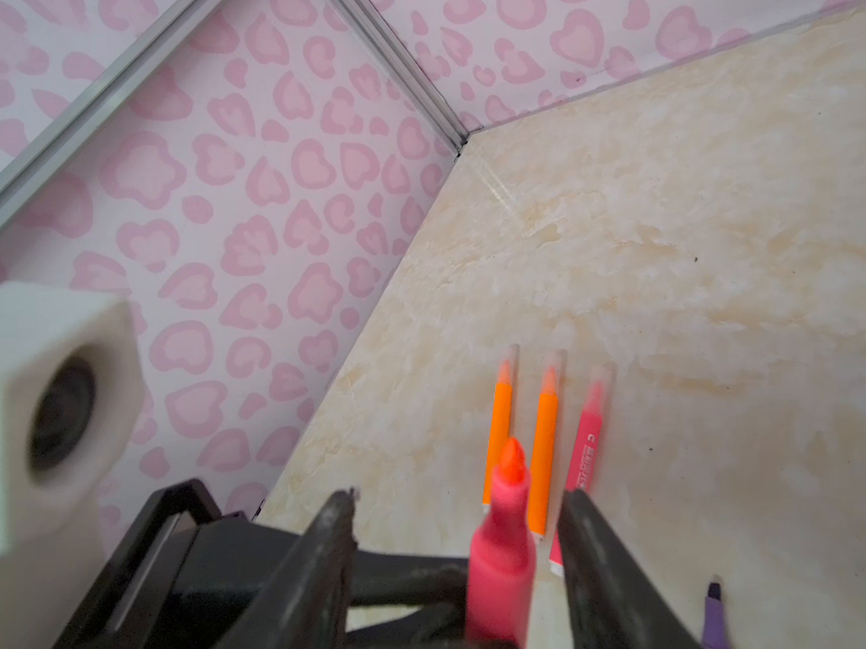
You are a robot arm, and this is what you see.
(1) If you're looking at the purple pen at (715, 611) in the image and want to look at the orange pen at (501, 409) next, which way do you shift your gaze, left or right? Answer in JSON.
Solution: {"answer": "left"}
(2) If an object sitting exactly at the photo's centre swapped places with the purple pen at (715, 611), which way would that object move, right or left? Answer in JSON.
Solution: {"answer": "right"}
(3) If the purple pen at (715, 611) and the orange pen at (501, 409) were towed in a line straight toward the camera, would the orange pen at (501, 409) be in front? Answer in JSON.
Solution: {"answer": "no"}
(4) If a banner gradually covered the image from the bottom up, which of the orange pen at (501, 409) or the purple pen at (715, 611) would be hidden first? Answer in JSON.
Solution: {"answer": "the purple pen"}
